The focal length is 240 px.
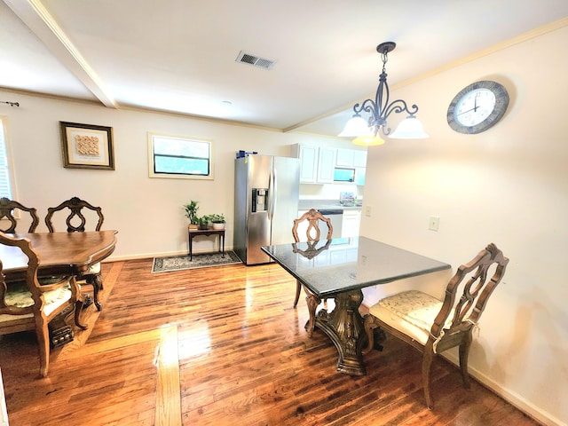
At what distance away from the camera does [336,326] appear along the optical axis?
6.57ft

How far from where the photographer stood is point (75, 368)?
1.70 meters

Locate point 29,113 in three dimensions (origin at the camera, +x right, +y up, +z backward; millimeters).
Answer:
(-3294, 1294, -3051)

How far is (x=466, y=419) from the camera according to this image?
58.1 inches

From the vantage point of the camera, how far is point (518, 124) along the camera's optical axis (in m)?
1.54

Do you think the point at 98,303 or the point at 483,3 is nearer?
the point at 483,3

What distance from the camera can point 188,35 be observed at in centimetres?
170

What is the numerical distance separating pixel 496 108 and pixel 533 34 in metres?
0.43

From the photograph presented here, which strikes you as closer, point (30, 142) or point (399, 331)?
point (399, 331)

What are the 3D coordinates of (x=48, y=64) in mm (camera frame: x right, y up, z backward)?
(-2212, 1396, -2211)

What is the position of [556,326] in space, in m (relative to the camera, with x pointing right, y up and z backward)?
(1.64, -0.68, -1.42)

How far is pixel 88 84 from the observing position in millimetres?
2492

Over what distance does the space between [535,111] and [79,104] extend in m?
4.84

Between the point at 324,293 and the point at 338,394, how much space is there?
809 mm

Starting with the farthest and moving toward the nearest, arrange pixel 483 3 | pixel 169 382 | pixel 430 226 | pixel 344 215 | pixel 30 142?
pixel 344 215 > pixel 30 142 > pixel 430 226 > pixel 169 382 > pixel 483 3

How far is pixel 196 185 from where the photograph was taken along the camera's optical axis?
4109 mm

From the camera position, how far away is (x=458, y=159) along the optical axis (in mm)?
1876

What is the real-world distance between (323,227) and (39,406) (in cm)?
405

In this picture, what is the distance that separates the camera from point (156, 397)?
1.52 metres

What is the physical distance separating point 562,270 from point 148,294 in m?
3.58

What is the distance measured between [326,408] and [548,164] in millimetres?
2037

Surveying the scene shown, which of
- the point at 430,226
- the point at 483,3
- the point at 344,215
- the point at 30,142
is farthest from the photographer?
the point at 344,215

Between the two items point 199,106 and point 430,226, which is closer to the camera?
point 430,226
